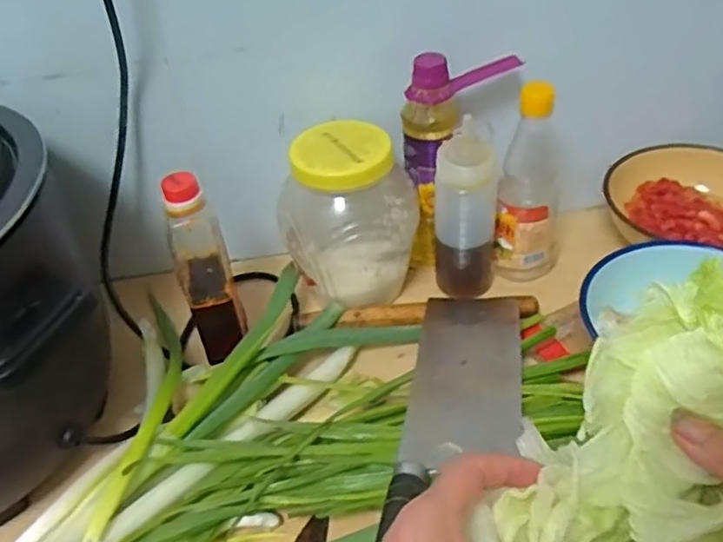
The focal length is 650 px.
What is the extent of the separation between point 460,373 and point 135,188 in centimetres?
36.2

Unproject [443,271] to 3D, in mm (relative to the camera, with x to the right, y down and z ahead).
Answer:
(83, 0, 658)

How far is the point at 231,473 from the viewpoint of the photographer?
1.617ft

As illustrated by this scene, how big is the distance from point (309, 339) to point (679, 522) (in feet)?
1.225

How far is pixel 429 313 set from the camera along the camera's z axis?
0.615m

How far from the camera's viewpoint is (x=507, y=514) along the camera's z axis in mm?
294

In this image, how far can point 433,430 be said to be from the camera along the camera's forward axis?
494 mm

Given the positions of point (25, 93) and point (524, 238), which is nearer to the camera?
point (25, 93)

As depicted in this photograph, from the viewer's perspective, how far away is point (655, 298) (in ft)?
0.988

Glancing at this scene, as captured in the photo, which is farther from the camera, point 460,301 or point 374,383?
point 460,301

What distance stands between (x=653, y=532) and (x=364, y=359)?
380 millimetres

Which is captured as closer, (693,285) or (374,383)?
(693,285)

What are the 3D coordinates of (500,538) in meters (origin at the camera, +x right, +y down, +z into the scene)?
(0.062, 0.119, 0.289)

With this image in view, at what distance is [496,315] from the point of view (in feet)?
1.996

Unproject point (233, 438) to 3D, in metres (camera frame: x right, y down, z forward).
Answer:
(-0.101, 0.132, 0.513)

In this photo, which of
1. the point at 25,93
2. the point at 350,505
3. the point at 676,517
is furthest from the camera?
the point at 25,93

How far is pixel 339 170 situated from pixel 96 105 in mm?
229

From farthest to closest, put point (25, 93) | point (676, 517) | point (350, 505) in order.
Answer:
point (25, 93) → point (350, 505) → point (676, 517)

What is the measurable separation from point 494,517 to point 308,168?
0.336m

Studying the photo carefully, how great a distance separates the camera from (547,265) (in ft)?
2.232

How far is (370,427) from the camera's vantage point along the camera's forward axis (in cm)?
50.8

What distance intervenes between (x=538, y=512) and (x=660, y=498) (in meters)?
0.054

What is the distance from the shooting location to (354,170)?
538mm
